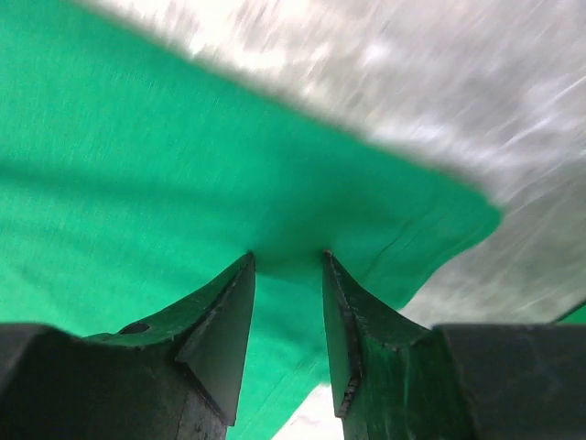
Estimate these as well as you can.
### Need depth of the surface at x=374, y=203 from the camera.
The camera is 13.7cm from the surface at x=374, y=203.

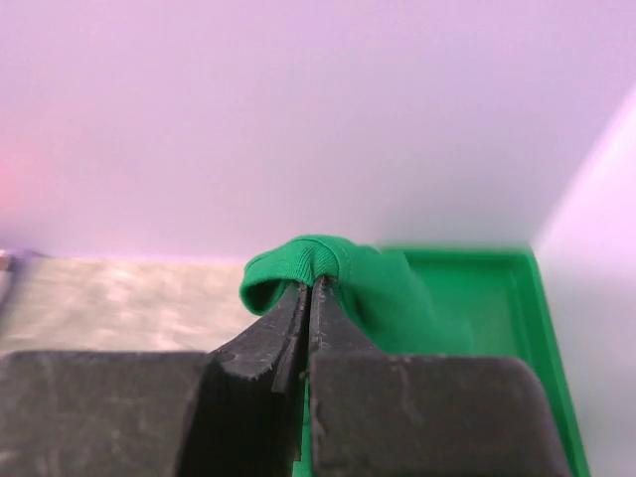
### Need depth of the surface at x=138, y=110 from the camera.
The camera is 43.7cm from the surface at x=138, y=110.

